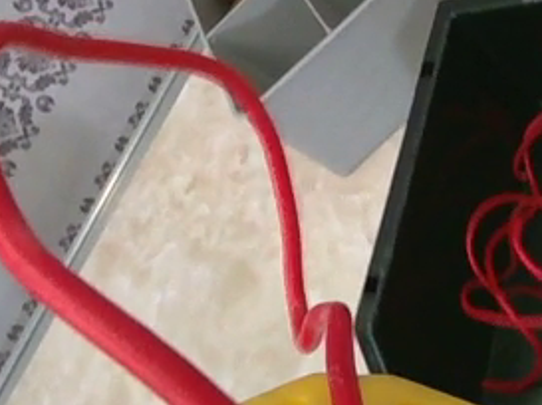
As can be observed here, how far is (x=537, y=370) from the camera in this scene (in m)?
0.304

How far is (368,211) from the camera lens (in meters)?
0.410

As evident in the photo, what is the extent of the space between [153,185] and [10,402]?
18.0 cm

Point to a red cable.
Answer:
(106, 42)

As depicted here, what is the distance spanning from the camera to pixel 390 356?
0.285 m

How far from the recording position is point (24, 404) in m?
0.566

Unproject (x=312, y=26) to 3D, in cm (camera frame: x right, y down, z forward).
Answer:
(2.4, -10.0, 44.0)

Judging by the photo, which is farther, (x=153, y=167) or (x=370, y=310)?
(x=153, y=167)

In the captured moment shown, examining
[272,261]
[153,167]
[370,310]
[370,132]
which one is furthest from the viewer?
[153,167]

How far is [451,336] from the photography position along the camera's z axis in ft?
1.007

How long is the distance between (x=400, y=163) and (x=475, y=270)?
4.9cm

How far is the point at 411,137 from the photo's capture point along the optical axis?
0.979ft

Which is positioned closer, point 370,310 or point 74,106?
point 370,310

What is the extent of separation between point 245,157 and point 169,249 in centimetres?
7.8

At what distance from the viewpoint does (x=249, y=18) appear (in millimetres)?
428

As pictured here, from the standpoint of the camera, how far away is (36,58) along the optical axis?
24.83 inches

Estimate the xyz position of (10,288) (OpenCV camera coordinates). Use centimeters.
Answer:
(-21.3, 6.9, 67.5)

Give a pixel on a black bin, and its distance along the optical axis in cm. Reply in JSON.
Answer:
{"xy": [404, 290], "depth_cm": 28.9}

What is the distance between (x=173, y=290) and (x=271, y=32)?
0.566 ft
